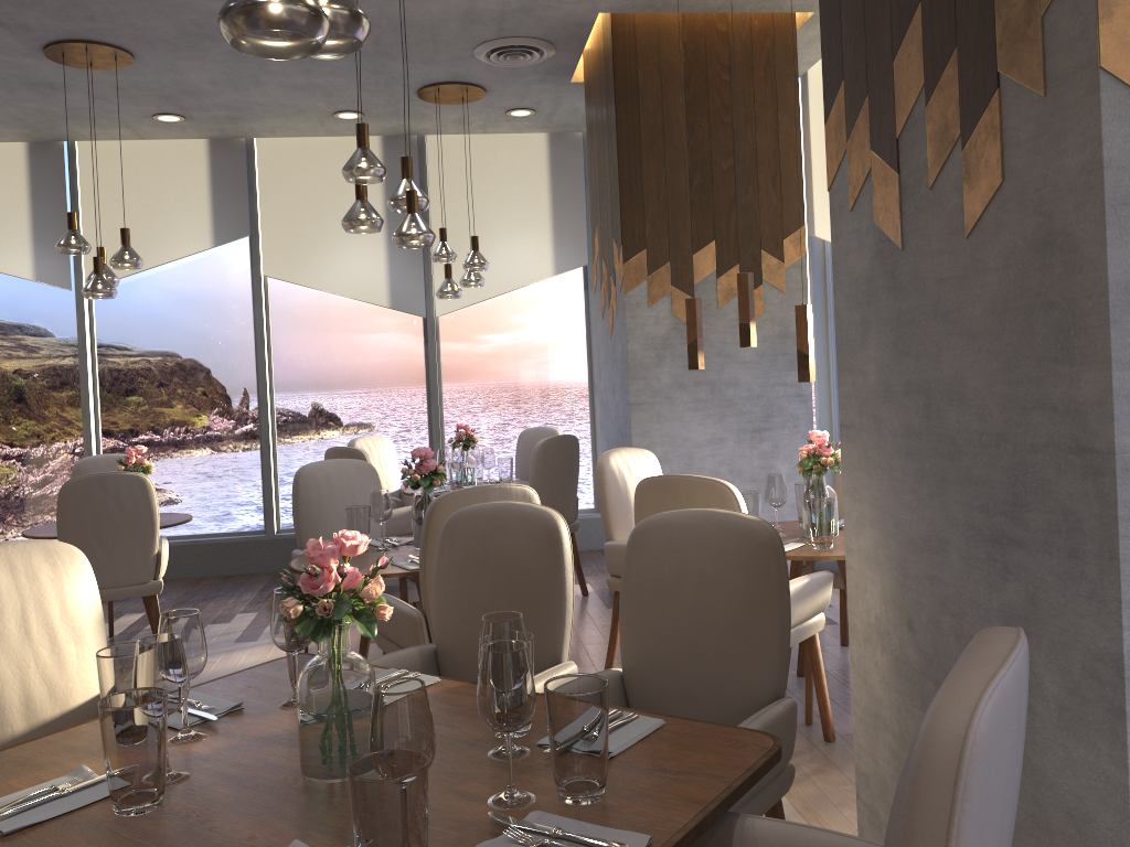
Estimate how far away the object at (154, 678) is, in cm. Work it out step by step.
Edge pixels: (167, 633), (168, 783)
True span ≈ 25.7 cm
Span in the image = √((168 - 167)² + (783 - 633)²) = 150 px
Focal length ≈ 980 px
Distance = focal length × true span / span in the image = 980 × 25.7 / 150 = 167.9 cm
